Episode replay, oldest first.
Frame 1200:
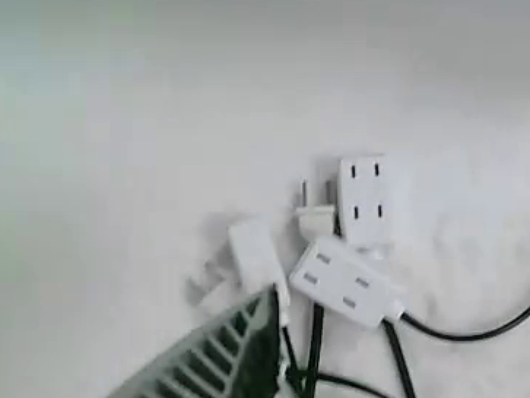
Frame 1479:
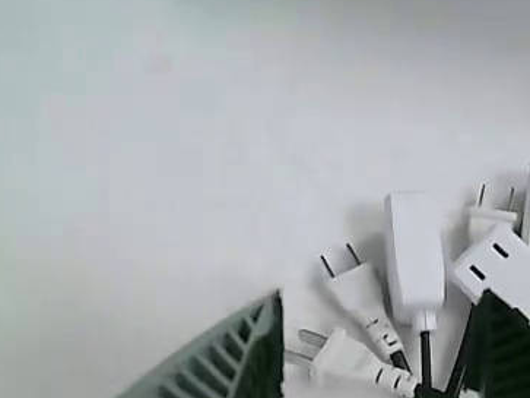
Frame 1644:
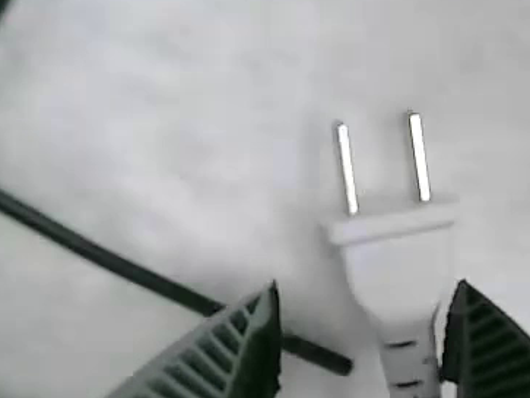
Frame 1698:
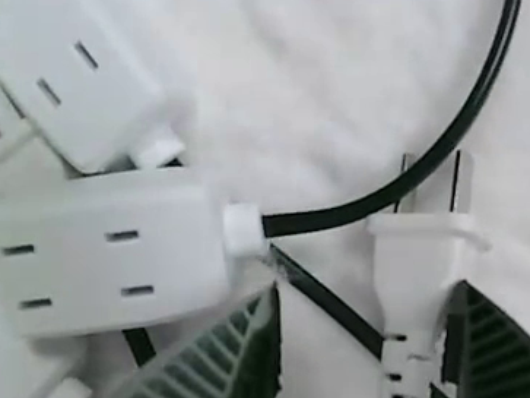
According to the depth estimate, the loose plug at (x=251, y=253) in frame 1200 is 317 millimetres from the camera.
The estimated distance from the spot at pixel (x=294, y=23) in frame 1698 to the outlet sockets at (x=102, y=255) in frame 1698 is 62 millimetres.
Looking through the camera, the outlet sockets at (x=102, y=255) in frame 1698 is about 130 millimetres away.
